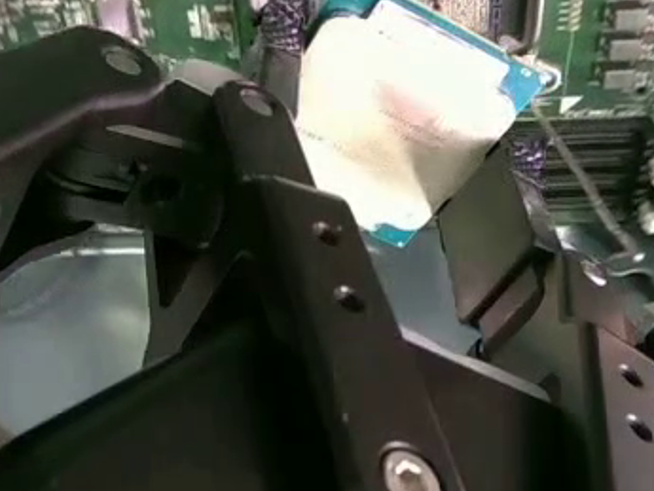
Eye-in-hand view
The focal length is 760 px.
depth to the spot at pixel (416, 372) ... 7 cm
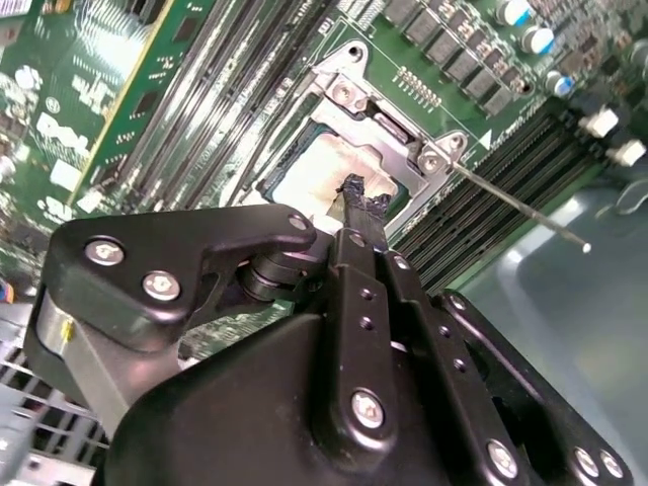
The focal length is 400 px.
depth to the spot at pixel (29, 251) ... 20 cm
